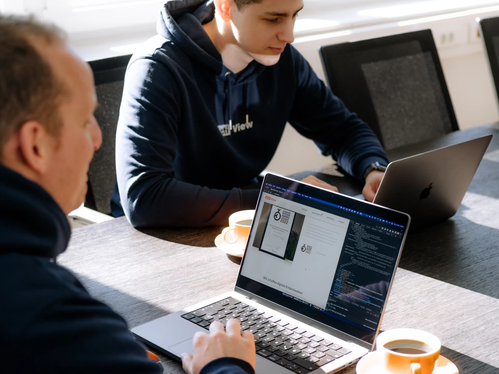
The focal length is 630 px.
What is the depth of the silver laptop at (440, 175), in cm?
126.6
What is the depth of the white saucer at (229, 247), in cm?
126.5
